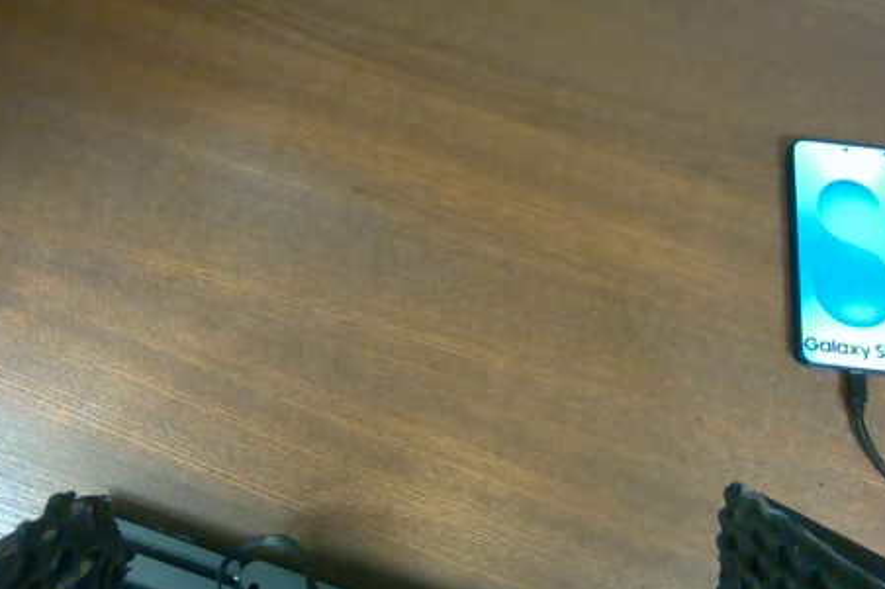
**Question:** How far is the phone at x=852, y=306 from the end of the gripper fingers? Use cm.
**Answer:** approx. 41.4 centimetres

